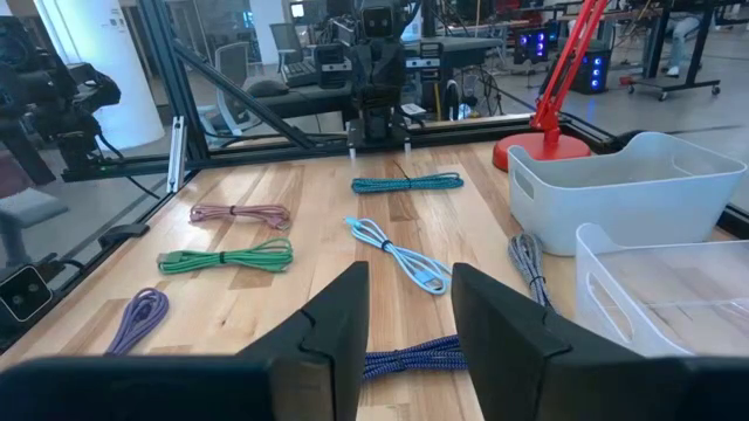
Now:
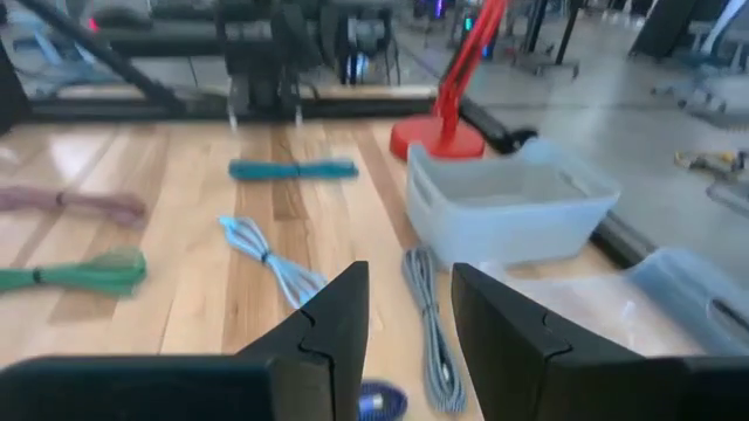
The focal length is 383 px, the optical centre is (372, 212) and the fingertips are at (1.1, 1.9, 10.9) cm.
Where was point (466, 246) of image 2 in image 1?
[570, 224]
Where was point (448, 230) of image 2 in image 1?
[552, 212]
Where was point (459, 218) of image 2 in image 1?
[559, 195]
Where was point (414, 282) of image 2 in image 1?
[521, 261]
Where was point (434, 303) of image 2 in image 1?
[541, 276]
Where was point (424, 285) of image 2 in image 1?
[530, 263]
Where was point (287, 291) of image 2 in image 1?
[405, 269]
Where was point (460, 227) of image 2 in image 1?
[561, 205]
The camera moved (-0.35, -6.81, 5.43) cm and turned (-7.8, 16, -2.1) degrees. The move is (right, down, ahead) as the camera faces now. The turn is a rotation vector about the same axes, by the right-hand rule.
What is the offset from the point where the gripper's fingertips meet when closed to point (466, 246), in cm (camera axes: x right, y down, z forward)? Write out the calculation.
In image 1: (570, 224)
Lens distortion: small
With the camera's turn undone = (570, 224) rotated by (7.8, -16, 2.1) degrees = (450, 177)
Parallax in y = 177 - 246 = -69 px
Pixels from centre = 177 - 212 = -35 px
Depth = (focal length * move down - pixels from centre * move ahead) / parallax = (383 * (-6.81) - (-35) * 5.43) / (-69) = (-2608.23 - (-190.05)) / (-69) = -2418.18 / (-69) = 35.0 cm
Right of the camera = (x - centre x) * depth / focal length = (466 - 372) * 35.0 / 383 = 8.6 cm
Down from the camera = (y - centre y) * depth / focal length = (246 - 212) * 35.0 / 383 = 3.1 cm
Offset = (right, down, depth) - fingertips = (8.6, 3.1, 35.0) - (1.1, 1.9, 10.9) = (7.5, 1.2, 24.1) cm
Would the fingertips close on that exact spot? no
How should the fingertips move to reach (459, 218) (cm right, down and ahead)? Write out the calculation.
In image 1: (559, 195)
Lens distortion: small
With the camera's turn undone = (559, 195) rotated by (7.8, -16, 2.1) degrees = (443, 150)
Parallax in y = 150 - 218 = -68 px
Pixels from centre = 150 - 212 = -62 px
Depth = (focal length * move down - pixels from centre * move ahead) / parallax = (383 * (-6.81) - (-62) * 5.43) / (-68) = (-2608.23 - (-336.66)) / (-68) = -2271.57 / (-68) = 33.4 cm
Right of the camera = (x - centre x) * depth / focal length = (459 - 372) * 33.4 / 383 = 7.6 cm
Down from the camera = (y - centre y) * depth / focal length = (218 - 212) * 33.4 / 383 = 0.5 cm
Offset = (right, down, depth) - fingertips = (7.6, 0.5, 33.4) - (1.1, 1.9, 10.9) = (6.5, -1.4, 22.5) cm
Would the fingertips close on that exact spot? no
